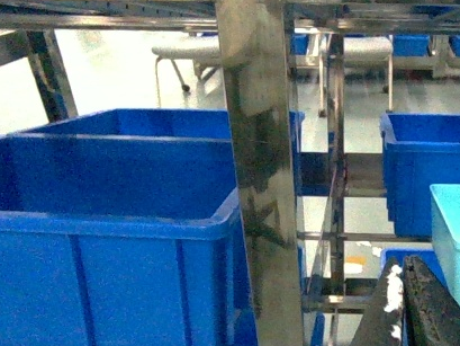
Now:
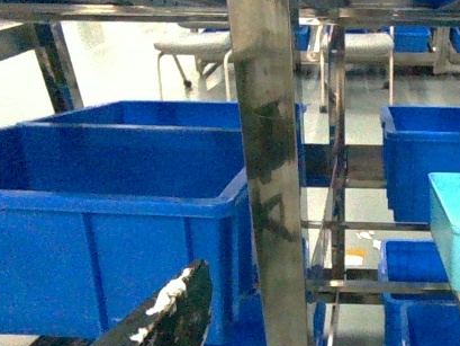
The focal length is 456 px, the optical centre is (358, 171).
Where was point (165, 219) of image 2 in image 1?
[156, 241]
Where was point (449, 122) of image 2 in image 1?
[450, 130]
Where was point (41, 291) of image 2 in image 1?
[26, 315]
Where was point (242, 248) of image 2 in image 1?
[237, 268]
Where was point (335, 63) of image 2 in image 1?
[334, 68]
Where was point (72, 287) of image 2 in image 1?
[59, 312]
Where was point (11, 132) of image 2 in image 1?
[1, 144]
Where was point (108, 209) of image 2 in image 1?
[96, 231]
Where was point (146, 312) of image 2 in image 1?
on the gripper
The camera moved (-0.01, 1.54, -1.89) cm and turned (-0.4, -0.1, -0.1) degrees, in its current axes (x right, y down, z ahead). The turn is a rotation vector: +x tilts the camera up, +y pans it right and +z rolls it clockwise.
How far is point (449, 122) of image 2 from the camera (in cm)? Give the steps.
Same point in image 1: (450, 130)
Lens distortion: small
Corrected for the turn = (450, 130) rotated by (0.4, 0.1, 0.1) degrees = (451, 127)
Parallax in y = 127 - 122 = 5 px, too small to triangulate
Depth by eye: about 111.5 cm
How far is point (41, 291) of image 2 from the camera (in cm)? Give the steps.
Same point in image 1: (26, 315)
Lens distortion: small
Corrected for the turn = (26, 315) rotated by (0.4, 0.1, 0.1) degrees = (28, 311)
Parallax in y = 311 - 291 = 20 px
Pixels from centre = 311 - 171 = 140 px
Depth = (focal length * move down - pixels from centre * move ahead) / parallax = (456 * 1.54 - 140 * (-1.89)) / 20 = (702.24 - (-264.6)) / 20 = 966.84 / 20 = 48.3 cm
